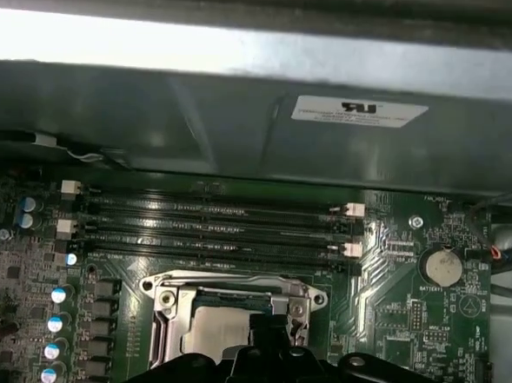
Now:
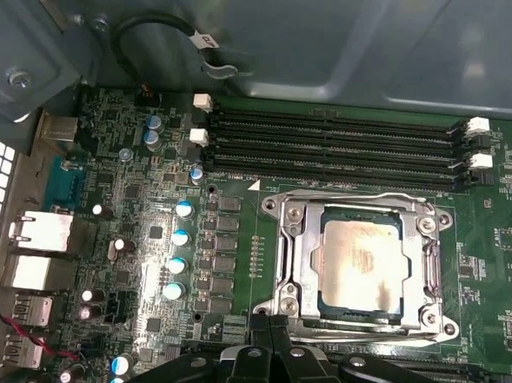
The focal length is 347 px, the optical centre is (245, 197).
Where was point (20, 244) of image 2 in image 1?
out of view
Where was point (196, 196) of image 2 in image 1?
[77, 276]
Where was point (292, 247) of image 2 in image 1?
[165, 330]
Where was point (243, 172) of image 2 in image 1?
[123, 252]
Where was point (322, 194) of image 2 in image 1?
[197, 276]
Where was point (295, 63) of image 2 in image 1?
[160, 152]
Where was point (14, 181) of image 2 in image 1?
out of view
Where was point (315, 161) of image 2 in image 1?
[194, 241]
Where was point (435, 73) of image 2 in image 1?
[301, 167]
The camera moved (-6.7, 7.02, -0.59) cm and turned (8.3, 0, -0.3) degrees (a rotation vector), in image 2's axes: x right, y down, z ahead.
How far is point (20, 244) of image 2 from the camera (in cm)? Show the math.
Same point in image 1: out of view, so can't triangulate
Depth by eye ≈ 15.0 cm
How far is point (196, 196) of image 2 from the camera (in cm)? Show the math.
Same point in image 1: (77, 276)
Lens distortion: small
Corrected for the turn = (77, 276) rotated by (-8.3, 0, 0.3) degrees = (69, 330)
Parallax in y = 330 − 196 = 134 px
Pixels from centre = 330 − 197 = 133 px
Depth = (focal length × move down − pixels from centre × move ahead) / parallax = (347 × 7.02 − 133 × (-0.59)) / 134 = (2435.94 − (-78.47)) / 134 = 2514.41 / 134 = 18.8 cm
